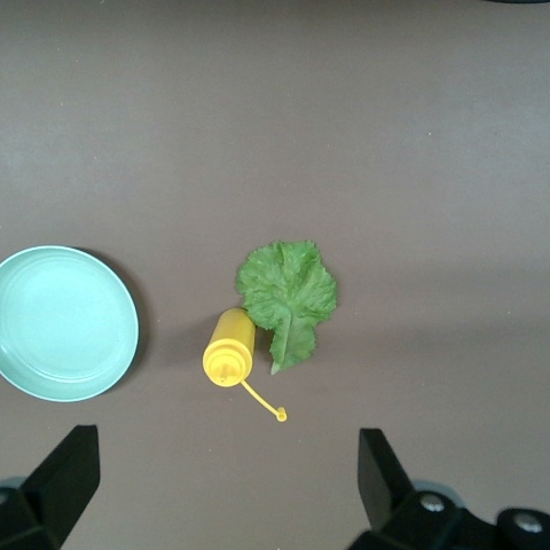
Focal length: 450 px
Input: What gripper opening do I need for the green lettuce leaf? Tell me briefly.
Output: Best guess: 10.9 centimeters.
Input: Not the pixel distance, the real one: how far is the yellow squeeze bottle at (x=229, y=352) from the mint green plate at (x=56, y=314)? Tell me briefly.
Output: ~27.0 centimeters
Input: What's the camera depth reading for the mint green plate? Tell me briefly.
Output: The depth is 55.6 centimeters.
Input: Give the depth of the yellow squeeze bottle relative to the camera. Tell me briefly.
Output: Somewhere near 41.5 centimeters.
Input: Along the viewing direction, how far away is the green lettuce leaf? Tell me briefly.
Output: It's roughly 53.9 centimeters from the lens.
